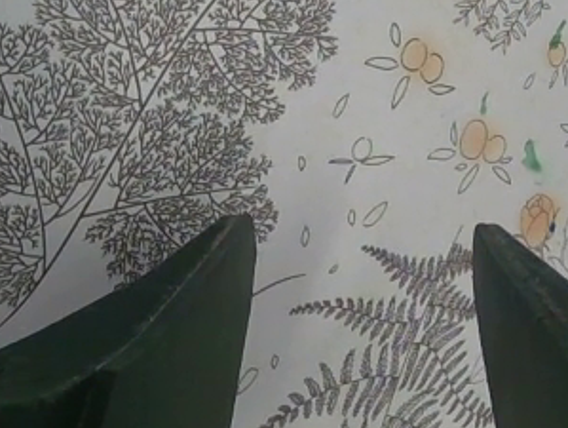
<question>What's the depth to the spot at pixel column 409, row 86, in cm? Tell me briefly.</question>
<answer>21.4 cm or so.</answer>
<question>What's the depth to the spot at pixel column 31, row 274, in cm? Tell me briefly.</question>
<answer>18.2 cm or so.</answer>
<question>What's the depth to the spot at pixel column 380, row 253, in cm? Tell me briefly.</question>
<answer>22.6 cm or so.</answer>
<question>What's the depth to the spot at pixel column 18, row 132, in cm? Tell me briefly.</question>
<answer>17.2 cm or so.</answer>
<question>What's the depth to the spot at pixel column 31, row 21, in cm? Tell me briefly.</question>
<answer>16.7 cm or so.</answer>
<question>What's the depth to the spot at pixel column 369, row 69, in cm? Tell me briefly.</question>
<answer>20.7 cm or so.</answer>
